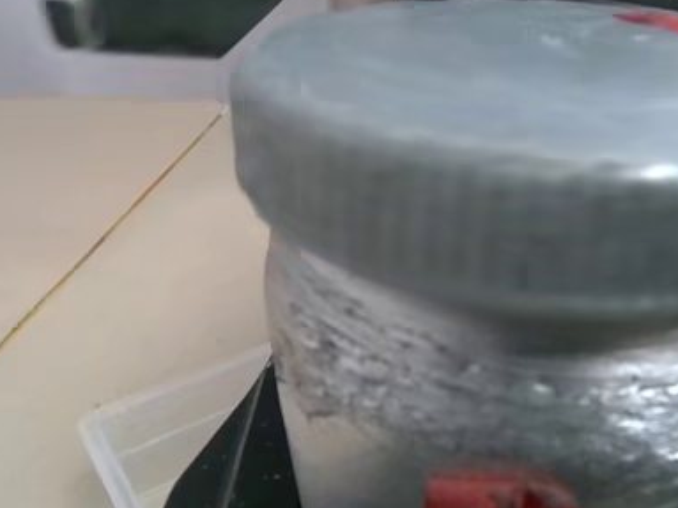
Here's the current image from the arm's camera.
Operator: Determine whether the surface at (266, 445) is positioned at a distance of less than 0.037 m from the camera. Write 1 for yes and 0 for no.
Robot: 0
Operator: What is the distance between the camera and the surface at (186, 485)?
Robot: about 0.065 m
